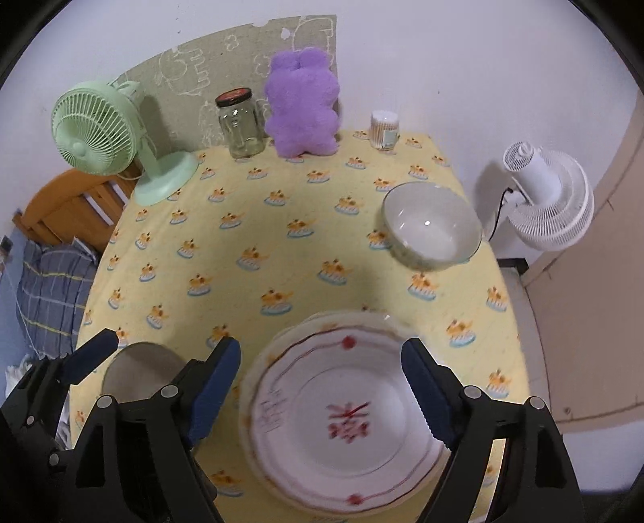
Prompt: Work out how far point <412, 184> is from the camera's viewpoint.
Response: The camera is 29.2 cm from point <412, 184>.

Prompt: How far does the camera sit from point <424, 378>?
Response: Roughly 8.6 cm from the viewpoint.

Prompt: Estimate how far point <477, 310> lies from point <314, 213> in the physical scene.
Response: The distance is about 27.0 cm.

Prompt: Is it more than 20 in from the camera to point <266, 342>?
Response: No

